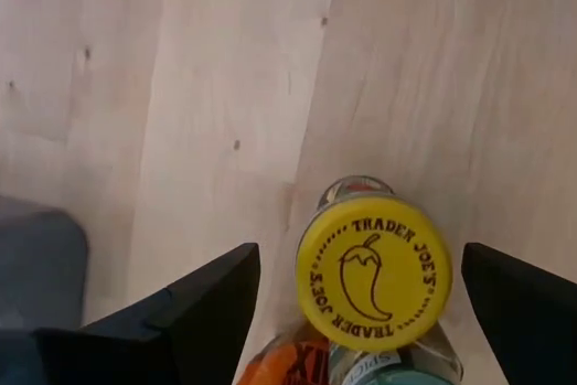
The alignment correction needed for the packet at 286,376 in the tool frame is 0.029 meters left and 0.076 meters down.
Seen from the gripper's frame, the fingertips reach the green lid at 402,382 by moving 0.013 meters right, 0.035 meters down and 0.011 meters back.
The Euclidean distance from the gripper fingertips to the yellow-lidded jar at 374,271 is 0.005 meters.
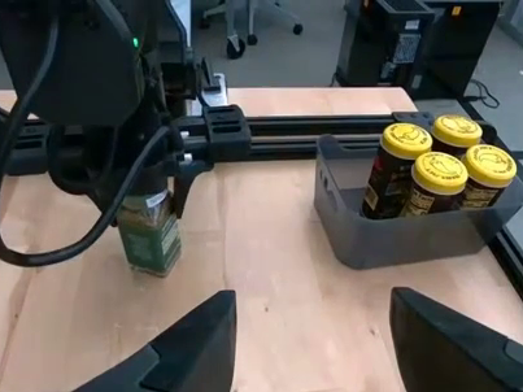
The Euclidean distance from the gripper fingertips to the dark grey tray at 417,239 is 0.334 meters.
